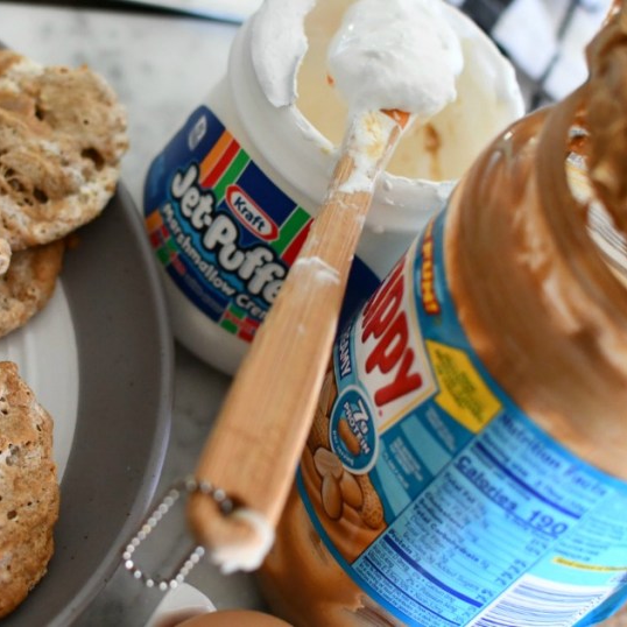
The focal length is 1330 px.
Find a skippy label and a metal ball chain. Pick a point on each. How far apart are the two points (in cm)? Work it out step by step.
Skippy label: pixel (462, 478), depth: about 29.4 cm
Metal ball chain: pixel (156, 521), depth: about 33.2 cm
Offset across the image: about 7.0 cm
Depth offset = 33.2 - 29.4 = 3.8 cm
Total distance = sqrt(offset across the image^2 + depth offset^2) = sqrt(7.0^2 + 3.8^2) = 8.0 cm
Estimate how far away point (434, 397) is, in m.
0.29
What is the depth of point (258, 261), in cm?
38.8
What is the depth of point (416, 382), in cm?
29.9
